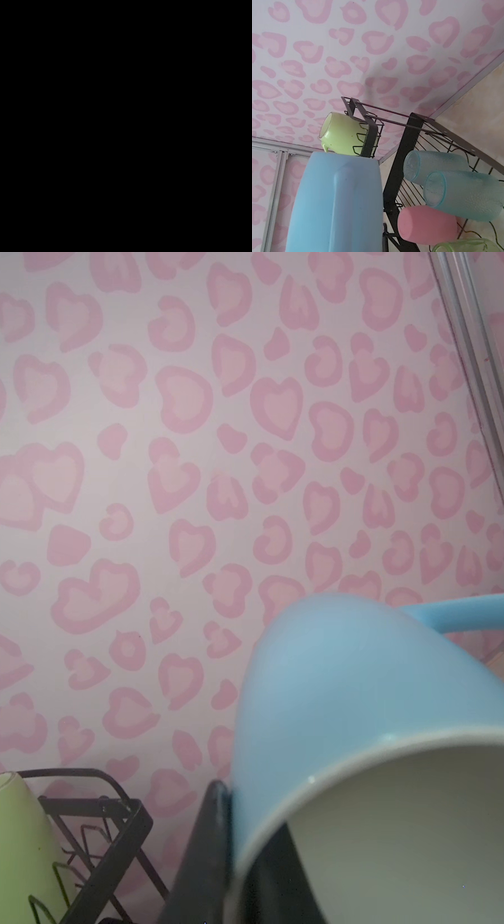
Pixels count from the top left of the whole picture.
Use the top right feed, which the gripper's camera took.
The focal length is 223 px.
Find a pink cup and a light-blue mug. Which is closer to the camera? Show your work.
Pink cup: pixel (426, 224), depth: about 43.1 cm
Light-blue mug: pixel (333, 224), depth: about 13.7 cm
Depths: 13.7 < 43.1
Closer to the camera: light-blue mug
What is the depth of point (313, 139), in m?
0.849
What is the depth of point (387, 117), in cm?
70.0
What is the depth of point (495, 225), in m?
0.384
